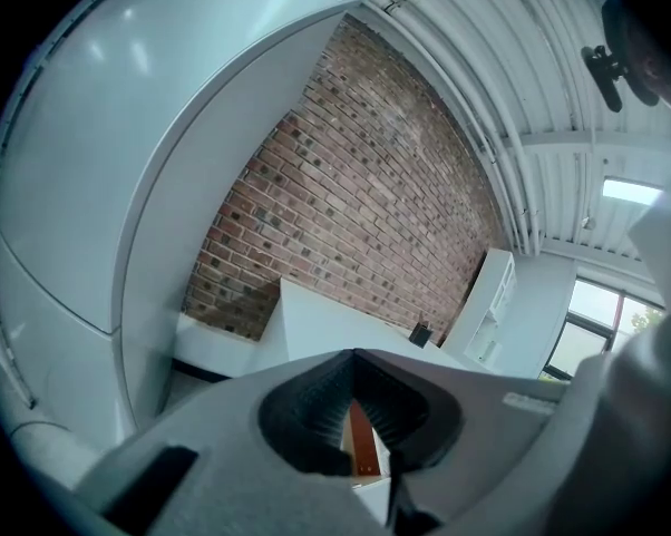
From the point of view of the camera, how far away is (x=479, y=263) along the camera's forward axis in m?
1.53

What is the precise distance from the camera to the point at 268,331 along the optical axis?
708 mm

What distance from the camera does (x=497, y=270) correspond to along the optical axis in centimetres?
128.7

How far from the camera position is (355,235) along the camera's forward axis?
915 millimetres

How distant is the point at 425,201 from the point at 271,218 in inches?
39.14

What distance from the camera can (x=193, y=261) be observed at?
57.6 cm

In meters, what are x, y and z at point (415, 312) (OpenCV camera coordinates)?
(0.653, 0.370, 1.270)

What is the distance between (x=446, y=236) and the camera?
119.8 cm

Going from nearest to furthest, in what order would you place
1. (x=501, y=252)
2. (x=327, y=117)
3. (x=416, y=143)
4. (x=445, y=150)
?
(x=327, y=117)
(x=416, y=143)
(x=445, y=150)
(x=501, y=252)

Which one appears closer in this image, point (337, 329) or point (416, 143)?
point (337, 329)

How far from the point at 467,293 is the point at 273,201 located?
2.04 m

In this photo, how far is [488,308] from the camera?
1.24 m

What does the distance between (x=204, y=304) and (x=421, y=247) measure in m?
1.37

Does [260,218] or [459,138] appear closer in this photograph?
[260,218]

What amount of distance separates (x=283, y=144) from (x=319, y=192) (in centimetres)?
28.8

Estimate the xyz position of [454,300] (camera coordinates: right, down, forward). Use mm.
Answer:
(1209, 334, 1470)

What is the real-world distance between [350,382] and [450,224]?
1505mm

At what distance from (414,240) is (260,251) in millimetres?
955

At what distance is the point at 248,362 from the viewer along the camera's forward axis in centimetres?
82.4

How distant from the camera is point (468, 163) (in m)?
1.12

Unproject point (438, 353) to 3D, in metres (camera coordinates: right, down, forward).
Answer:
(0.688, 0.585, 0.942)

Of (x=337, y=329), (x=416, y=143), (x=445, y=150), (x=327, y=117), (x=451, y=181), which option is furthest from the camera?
(x=451, y=181)

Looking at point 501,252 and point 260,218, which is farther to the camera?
point 501,252
